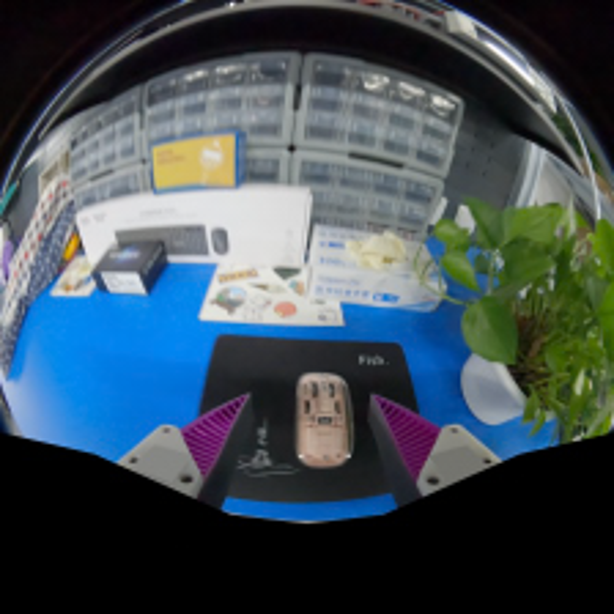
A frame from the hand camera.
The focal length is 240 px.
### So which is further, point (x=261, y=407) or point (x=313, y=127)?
The more distant is point (x=313, y=127).

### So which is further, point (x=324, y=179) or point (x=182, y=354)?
The more distant is point (x=324, y=179).

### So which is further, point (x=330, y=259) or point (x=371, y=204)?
The more distant is point (x=371, y=204).

